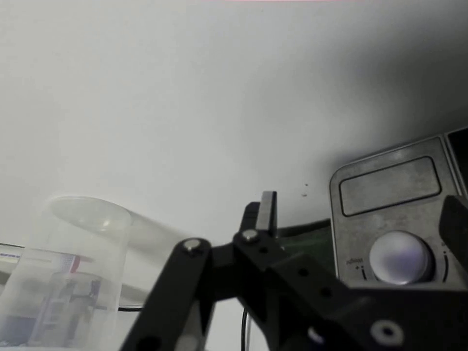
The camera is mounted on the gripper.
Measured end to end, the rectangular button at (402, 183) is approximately 6 cm.
